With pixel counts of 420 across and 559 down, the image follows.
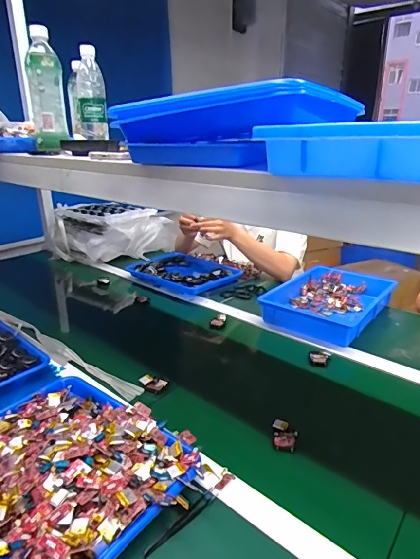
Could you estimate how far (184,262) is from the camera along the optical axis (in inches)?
51.93

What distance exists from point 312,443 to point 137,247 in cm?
88.7

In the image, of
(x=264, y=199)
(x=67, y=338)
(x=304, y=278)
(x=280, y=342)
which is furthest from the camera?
(x=67, y=338)

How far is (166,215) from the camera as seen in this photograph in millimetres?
1505

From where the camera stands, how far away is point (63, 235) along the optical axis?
139.8 cm

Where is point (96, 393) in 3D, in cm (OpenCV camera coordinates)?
(-19.4, 19.5, 66.9)

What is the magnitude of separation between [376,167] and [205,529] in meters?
0.468

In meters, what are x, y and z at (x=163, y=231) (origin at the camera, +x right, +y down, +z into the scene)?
(-0.180, -0.187, 1.510)

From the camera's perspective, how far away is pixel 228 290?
3.684 ft

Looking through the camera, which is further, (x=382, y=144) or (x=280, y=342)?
(x=280, y=342)

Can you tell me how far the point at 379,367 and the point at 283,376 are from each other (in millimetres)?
558

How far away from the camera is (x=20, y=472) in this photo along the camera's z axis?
1.565 feet

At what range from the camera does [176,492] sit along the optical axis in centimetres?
49.0

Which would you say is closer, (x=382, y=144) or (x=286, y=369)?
(x=382, y=144)

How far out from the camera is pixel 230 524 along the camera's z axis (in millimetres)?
512

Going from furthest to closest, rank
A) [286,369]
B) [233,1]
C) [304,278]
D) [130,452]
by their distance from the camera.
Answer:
[233,1] → [286,369] → [304,278] → [130,452]

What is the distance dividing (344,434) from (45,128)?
3.787ft

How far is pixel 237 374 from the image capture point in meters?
1.376

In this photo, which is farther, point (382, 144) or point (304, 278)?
point (304, 278)

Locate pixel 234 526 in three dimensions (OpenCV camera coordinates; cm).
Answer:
(3.2, 32.2, 51.4)

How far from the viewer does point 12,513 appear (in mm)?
446

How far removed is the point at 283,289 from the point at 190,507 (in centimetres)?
65.5

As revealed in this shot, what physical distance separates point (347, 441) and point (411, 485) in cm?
19.4
